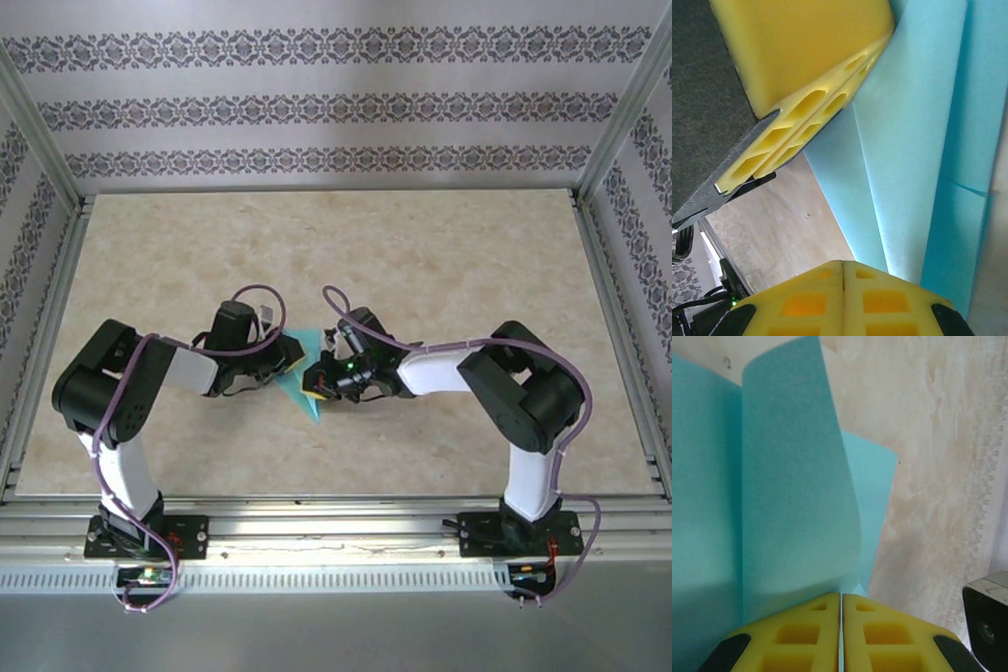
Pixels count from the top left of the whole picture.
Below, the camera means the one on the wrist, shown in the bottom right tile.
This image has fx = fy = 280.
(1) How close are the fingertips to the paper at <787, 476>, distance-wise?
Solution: 5.3 cm
